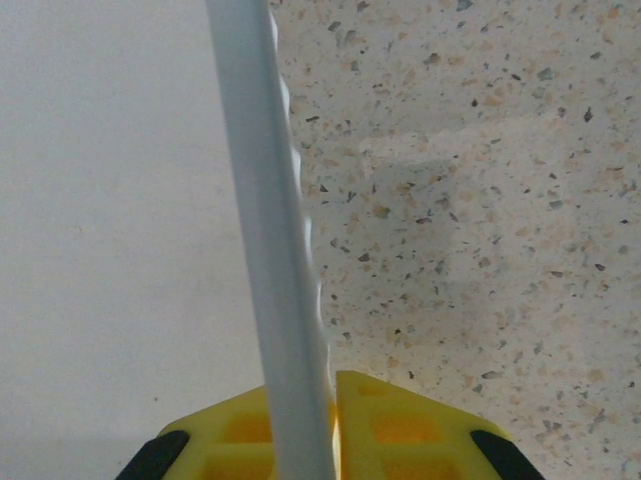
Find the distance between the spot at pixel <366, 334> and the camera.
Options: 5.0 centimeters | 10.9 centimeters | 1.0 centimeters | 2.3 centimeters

10.9 centimeters

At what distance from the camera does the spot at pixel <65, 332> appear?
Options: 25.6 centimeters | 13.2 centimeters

13.2 centimeters

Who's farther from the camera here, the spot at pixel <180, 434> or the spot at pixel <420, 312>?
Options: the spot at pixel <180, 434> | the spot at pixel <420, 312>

the spot at pixel <420, 312>

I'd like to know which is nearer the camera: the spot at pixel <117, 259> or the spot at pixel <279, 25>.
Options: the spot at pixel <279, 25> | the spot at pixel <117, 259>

the spot at pixel <279, 25>

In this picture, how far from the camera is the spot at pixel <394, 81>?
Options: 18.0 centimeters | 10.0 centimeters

10.0 centimeters

